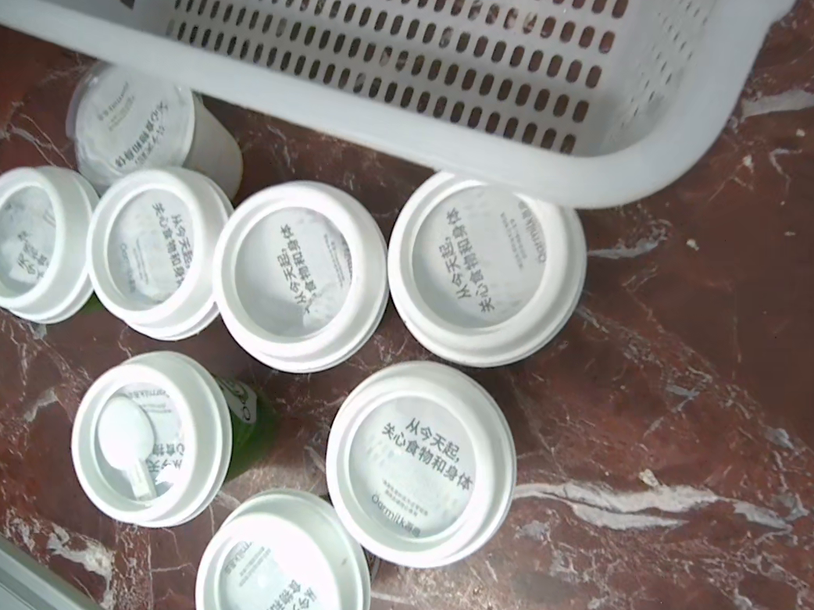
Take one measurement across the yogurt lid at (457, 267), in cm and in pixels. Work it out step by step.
Physical size ≈ 6.9 cm
Opposite edges: (389, 246), (575, 305)
Size in the image = sqrt((575 - 389)^2 + (305 - 246)^2) = 195 px
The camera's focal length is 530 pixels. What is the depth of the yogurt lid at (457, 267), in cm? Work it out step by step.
Depth = focal length * physical size / size in the image = 530 * 6.9 / 195 = 18.8 cm
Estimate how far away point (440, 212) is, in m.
0.198
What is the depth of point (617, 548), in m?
0.242
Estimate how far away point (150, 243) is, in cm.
24.2
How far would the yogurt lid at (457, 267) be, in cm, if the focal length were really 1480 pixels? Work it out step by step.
Depth = focal length * physical size / size in the image = 1480 * 6.9 / 195 = 52.4 cm
